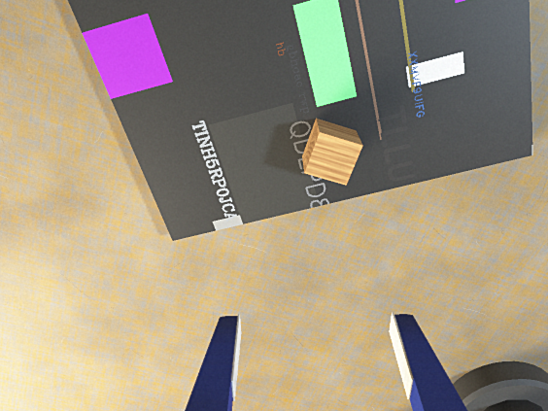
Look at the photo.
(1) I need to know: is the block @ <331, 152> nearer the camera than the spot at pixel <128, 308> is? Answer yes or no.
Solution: Yes.
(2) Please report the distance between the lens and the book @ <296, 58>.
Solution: 243 millimetres.
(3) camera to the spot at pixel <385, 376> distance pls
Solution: 363 millimetres, roughly.
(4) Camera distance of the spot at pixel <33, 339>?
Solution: Maybe 346 millimetres.
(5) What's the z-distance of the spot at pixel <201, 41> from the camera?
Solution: 239 millimetres or so.
